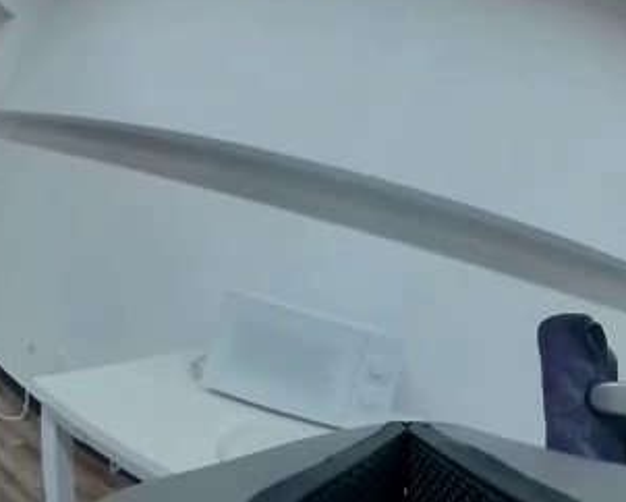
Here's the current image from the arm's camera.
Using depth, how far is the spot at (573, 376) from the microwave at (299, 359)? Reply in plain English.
I'd say 0.616 m.
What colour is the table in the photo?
The table is white.
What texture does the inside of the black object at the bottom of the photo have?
A mesh or dotted texture
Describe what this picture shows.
A white microwave sits tilted in view on a white table against a pale wall, with a long grey band crossing the scene above it, a black object at the bottom and a dark purplish object at the right.
